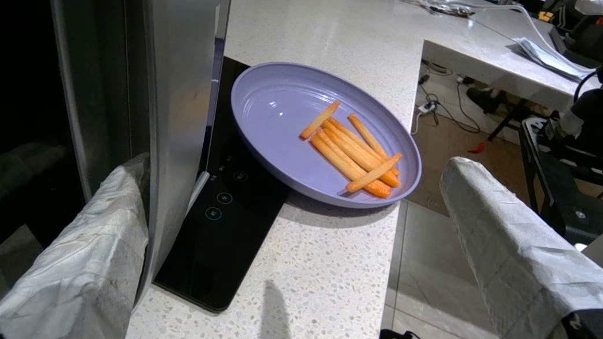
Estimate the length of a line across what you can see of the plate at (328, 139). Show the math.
Physical size ≈ 19.3 cm
Edge pixels: (232, 89), (416, 185)
Size in pixels = √((416 − 232)² + (185 − 89)²) = 208 px
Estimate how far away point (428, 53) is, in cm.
73.8
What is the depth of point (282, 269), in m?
0.272
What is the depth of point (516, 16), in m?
0.994
